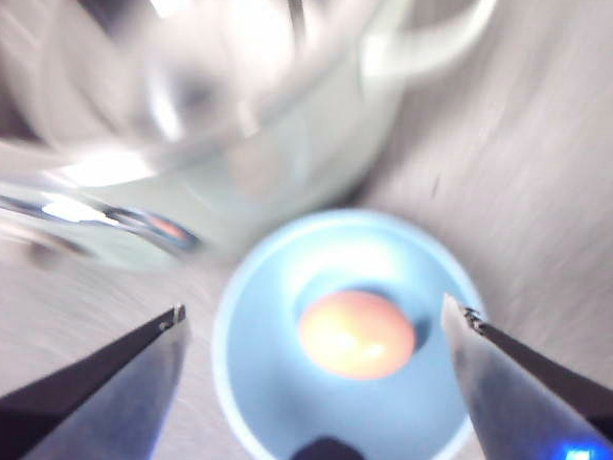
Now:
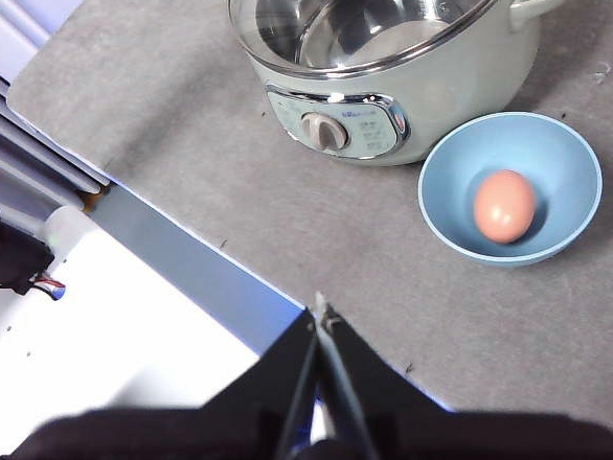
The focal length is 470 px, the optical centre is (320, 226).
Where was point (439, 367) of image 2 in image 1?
out of view
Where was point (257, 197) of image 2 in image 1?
out of view
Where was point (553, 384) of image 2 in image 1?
out of view
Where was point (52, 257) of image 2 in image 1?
out of view
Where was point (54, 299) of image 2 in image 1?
out of view
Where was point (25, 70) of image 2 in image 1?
out of view
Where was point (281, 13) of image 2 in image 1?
out of view
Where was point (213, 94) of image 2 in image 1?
out of view
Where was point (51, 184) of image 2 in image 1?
out of view
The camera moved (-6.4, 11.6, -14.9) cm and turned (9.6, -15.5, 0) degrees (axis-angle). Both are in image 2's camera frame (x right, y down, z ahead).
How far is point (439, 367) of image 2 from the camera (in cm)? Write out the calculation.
Same point in image 1: out of view, so can't triangulate
Depth by eye: about 35.2 cm
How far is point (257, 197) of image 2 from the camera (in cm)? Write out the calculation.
Same point in image 1: out of view, so can't triangulate
Depth by eye: about 48.1 cm
